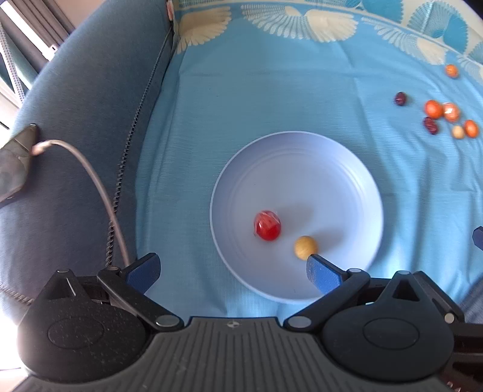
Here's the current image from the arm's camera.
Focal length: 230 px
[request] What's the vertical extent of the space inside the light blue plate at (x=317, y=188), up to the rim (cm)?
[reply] 2
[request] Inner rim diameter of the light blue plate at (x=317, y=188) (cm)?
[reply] 18
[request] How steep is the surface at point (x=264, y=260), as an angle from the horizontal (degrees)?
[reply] 7
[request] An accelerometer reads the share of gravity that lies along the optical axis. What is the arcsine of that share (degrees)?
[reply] 70
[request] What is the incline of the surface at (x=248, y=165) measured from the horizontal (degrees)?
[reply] 30
